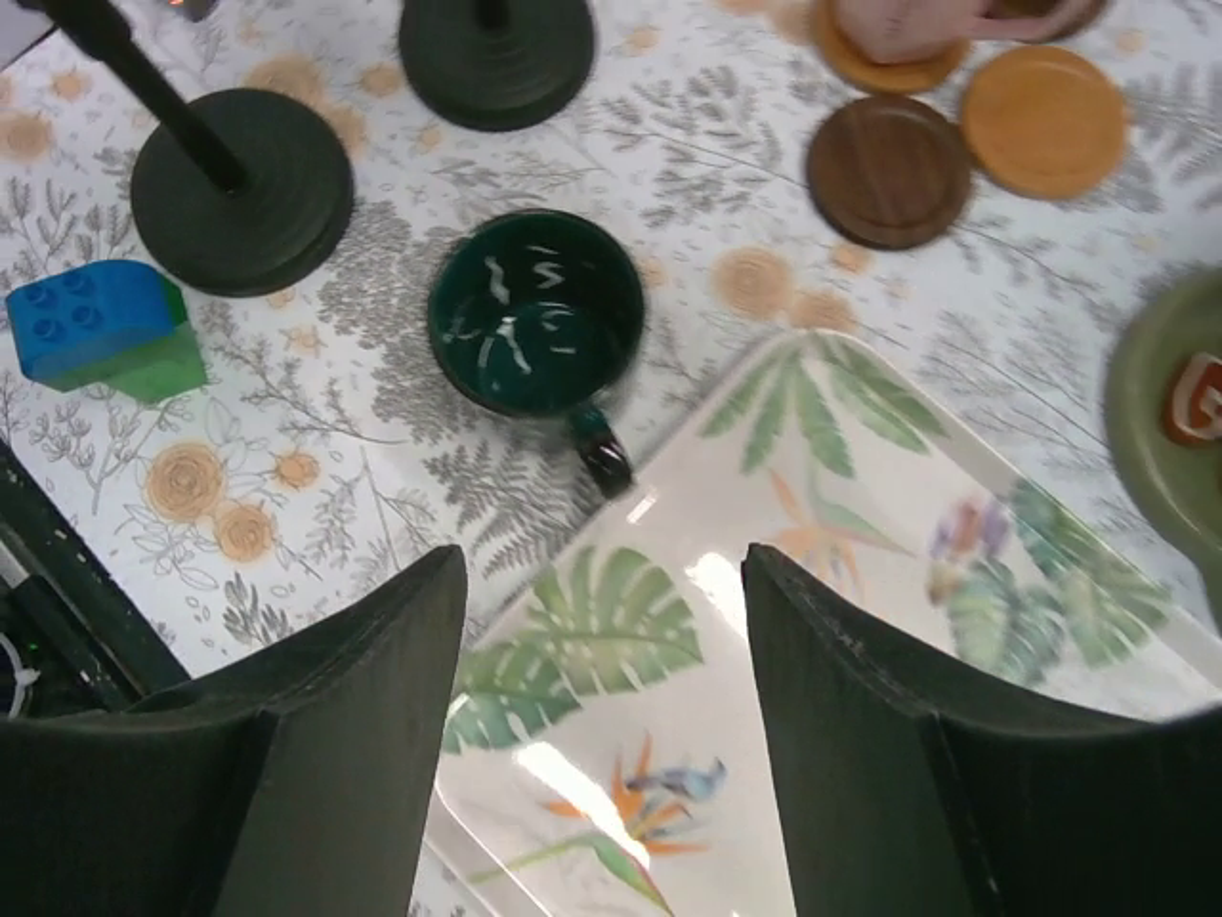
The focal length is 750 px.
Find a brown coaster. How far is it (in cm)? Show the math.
Pixel: (888, 163)
Edges: (808, 172), (970, 172)
Apparent span = 970 - 808 = 162 px
Actual span: about 8.6 cm
Depth = focal length * actual span / apparent span = 750 * 8.6 / 162 = 39.8 cm
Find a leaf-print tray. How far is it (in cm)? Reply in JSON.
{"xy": [604, 784], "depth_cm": 33.8}
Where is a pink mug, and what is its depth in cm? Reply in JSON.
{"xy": [888, 29], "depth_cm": 37.8}
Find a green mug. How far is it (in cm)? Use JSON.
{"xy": [537, 300], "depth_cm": 35.4}
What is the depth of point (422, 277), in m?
0.390
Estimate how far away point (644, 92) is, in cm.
41.1
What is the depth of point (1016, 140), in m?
0.398
